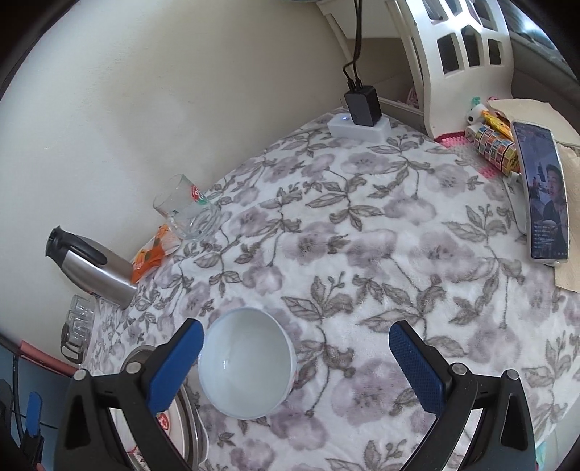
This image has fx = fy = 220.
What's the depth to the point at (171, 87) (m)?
0.320
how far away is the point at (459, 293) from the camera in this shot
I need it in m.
0.176
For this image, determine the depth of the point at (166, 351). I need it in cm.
7.6
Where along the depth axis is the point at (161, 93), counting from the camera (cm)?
32.0
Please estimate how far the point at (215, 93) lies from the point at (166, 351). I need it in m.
0.510
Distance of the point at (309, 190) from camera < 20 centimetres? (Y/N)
N
